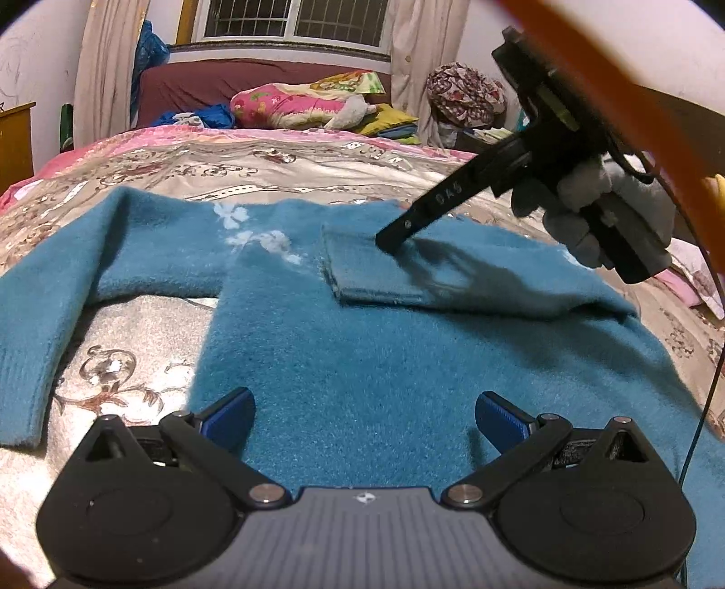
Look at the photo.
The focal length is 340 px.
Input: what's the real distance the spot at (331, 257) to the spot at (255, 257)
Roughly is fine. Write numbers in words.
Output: five centimetres
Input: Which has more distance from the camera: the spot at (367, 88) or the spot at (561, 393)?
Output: the spot at (367, 88)
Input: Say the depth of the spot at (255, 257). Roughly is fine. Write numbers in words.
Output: twenty-two centimetres
